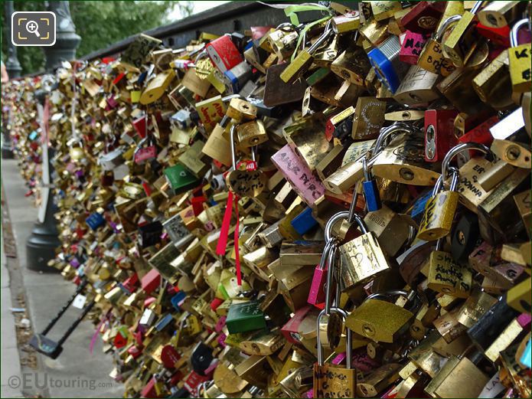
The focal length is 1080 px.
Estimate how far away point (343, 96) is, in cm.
111.2
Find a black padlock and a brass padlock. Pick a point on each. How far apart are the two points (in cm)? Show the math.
Black padlock: at (465, 237), depth: about 92.3 cm
Brass padlock: at (361, 257), depth: about 99.3 cm
Gap in the image plane: about 8.4 cm
Depth gap = 99.3 - 92.3 = 7.0 cm
Total distance = sqrt(gap in the image plane^2 + depth gap^2) = sqrt(8.4^2 + 7.0^2) = 10.9 cm
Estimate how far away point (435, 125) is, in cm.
96.2
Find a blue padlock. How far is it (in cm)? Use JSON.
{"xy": [370, 189], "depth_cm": 99.6}
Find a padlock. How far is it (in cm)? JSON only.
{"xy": [334, 373], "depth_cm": 101.4}
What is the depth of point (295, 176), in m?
1.164
